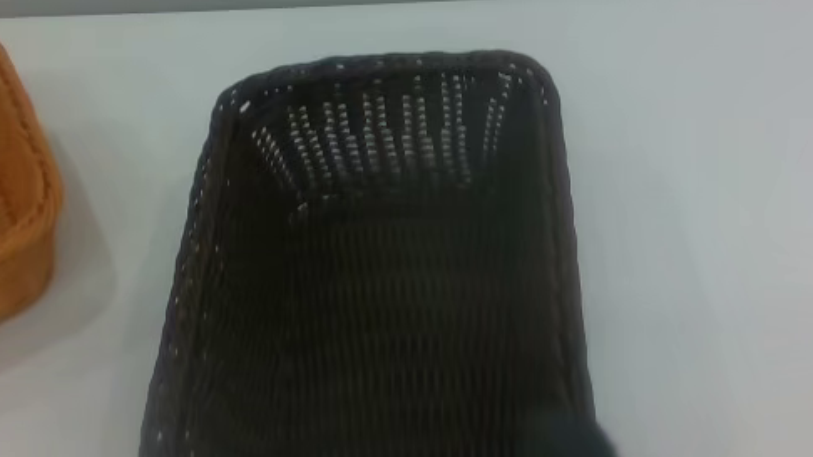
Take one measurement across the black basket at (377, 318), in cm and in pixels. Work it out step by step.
True size ≈ 18.9 cm
Edges: (164, 320), (580, 308)
Size in the image = √((580 − 164)² + (320 − 308)²) = 416 px
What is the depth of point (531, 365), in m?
0.496
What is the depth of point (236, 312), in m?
0.520
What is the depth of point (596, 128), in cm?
63.9
